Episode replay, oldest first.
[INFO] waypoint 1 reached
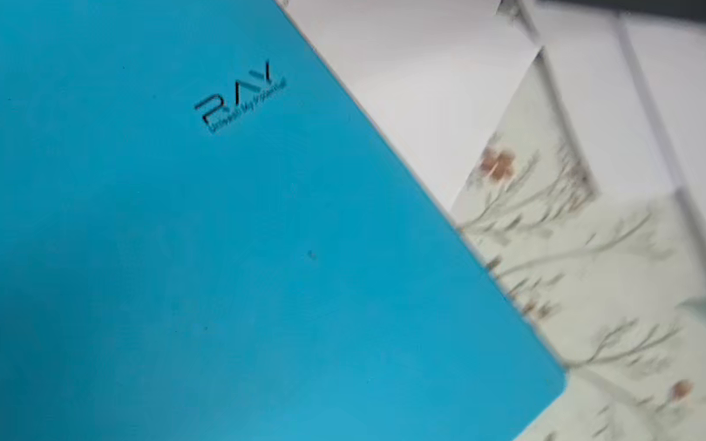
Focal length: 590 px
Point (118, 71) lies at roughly 22.7 cm from the camera.
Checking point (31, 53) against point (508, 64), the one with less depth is point (31, 53).
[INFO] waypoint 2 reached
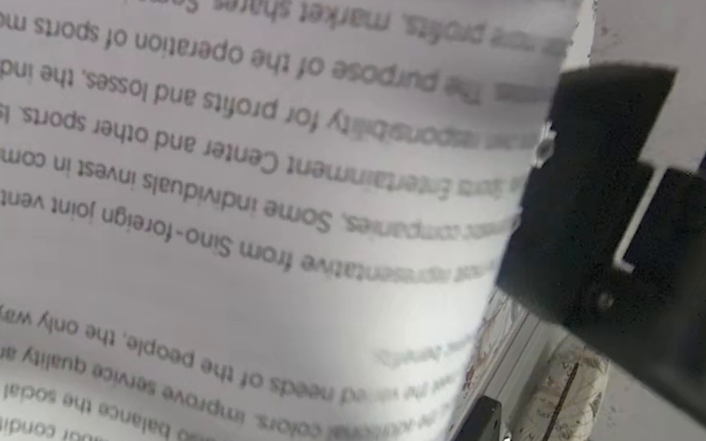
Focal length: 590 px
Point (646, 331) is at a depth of 18.2 cm.
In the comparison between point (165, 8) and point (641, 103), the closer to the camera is point (165, 8).
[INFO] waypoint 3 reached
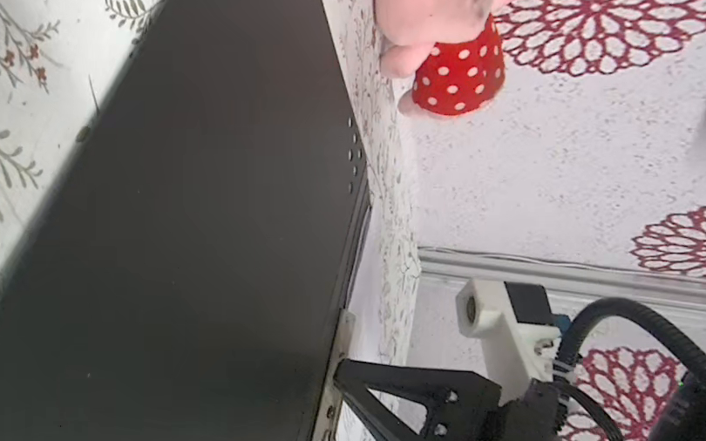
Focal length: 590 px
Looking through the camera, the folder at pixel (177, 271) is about 23.7 cm away.
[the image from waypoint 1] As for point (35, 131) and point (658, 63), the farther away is point (658, 63).
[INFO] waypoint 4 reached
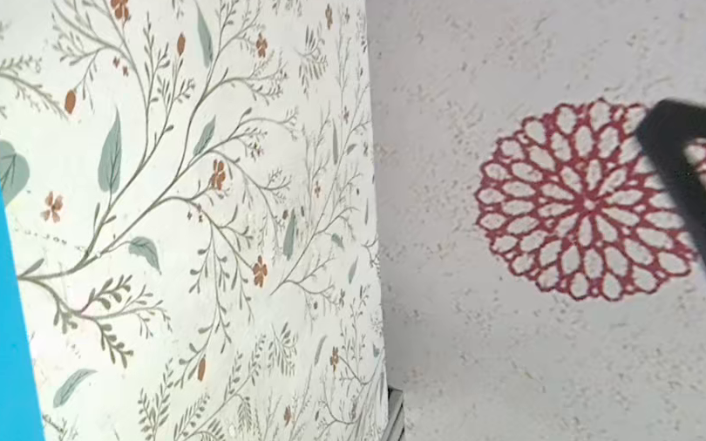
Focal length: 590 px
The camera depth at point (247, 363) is 34.6 cm.
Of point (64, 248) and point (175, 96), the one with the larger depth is point (175, 96).
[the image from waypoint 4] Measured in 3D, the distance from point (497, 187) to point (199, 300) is 41.4 cm.
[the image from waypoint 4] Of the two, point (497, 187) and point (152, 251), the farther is point (497, 187).
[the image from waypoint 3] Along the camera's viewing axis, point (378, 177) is 64.2 cm out.
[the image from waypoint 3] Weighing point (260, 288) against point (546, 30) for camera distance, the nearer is point (260, 288).
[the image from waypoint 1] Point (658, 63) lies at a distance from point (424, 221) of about 13.4 cm.
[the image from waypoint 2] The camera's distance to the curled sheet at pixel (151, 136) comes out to 9.4 cm.
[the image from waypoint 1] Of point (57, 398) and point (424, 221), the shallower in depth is point (57, 398).
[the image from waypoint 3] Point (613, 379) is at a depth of 97.6 cm.
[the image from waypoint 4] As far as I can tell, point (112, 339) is 22.2 cm from the camera.
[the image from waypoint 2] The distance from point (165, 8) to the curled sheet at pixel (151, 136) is 2.0 cm.
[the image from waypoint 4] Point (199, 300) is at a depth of 28.9 cm.
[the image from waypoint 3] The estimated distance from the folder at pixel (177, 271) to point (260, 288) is 9.9 cm.
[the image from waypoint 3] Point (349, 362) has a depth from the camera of 40.2 cm.
